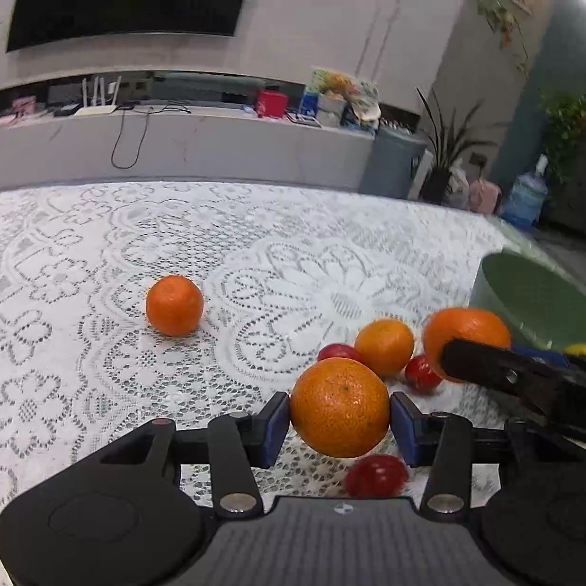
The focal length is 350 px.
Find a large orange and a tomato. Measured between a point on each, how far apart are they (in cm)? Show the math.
Large orange: at (384, 342), depth ≈ 25.2 cm
Tomato: at (374, 475), depth ≈ 17.5 cm
Offset across the image ≈ 6.7 cm
Depth offset = 25.2 − 17.5 = 7.7 cm
Distance = √(offset across the image² + depth offset²) = √(6.7² + 7.7²) = 10.2 cm
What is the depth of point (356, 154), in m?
1.686
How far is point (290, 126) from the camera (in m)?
1.474
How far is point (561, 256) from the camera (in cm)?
220.0
